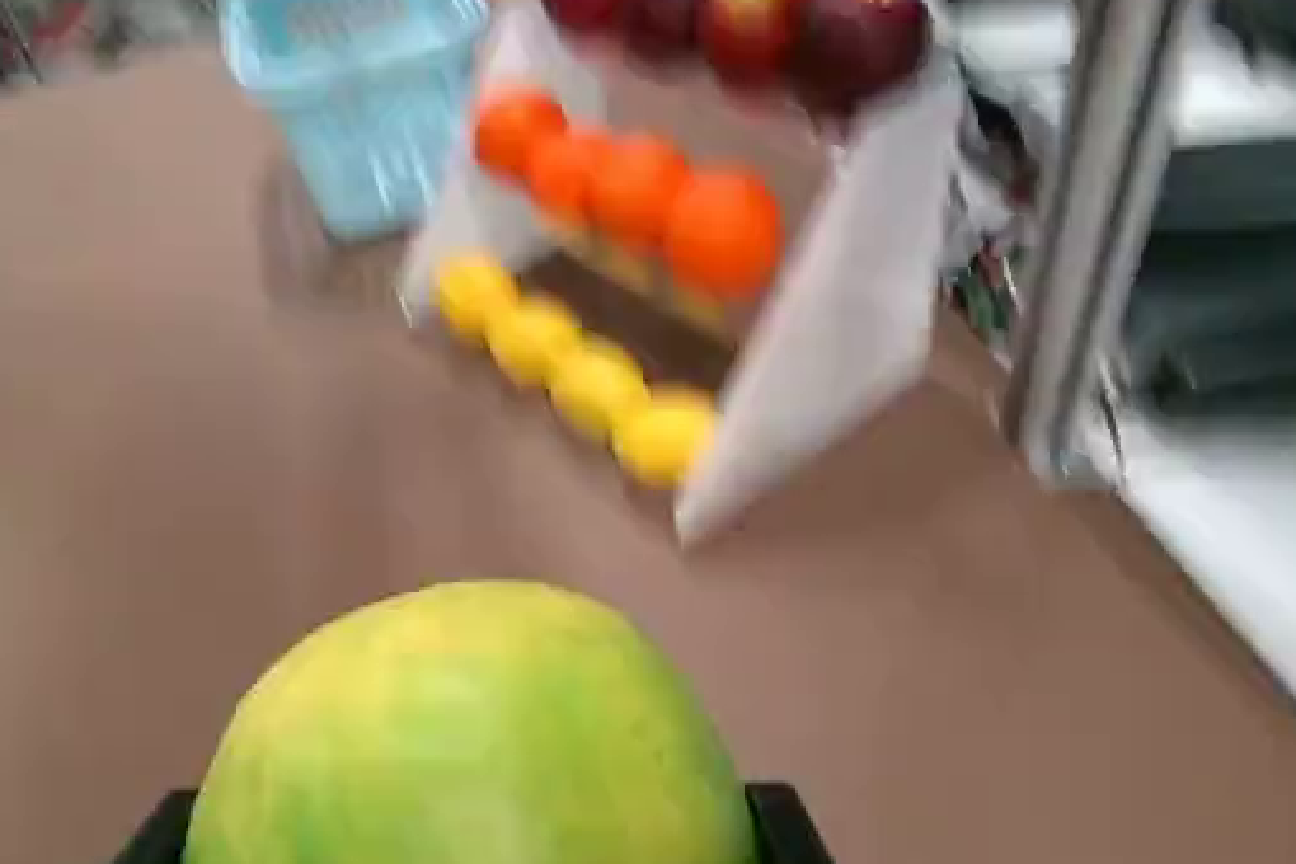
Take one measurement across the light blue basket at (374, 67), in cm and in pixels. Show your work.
Physical size ≈ 20.8 cm
Edge pixels: (280, 123), (482, 0)
Apparent size = √((482 - 280)² + (123 - 0)²) = 237 px
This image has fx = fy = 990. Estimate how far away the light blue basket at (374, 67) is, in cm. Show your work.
Distance from the camera = focal length · physical size / apparent size = 990 · 20.8 / 237 = 86.9 cm
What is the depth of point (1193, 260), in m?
0.753
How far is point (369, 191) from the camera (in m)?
0.945
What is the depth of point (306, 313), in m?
0.886
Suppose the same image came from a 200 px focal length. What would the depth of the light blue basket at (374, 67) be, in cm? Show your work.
Distance from the camera = focal length · physical size / apparent size = 200 · 20.8 / 237 = 17.6 cm
